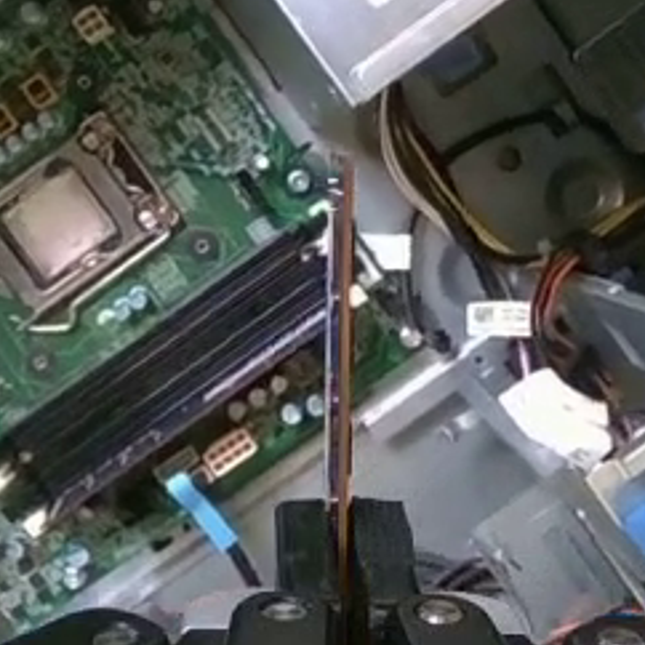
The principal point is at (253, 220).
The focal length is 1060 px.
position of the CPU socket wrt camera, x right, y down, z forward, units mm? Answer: (-63, -2, 390)
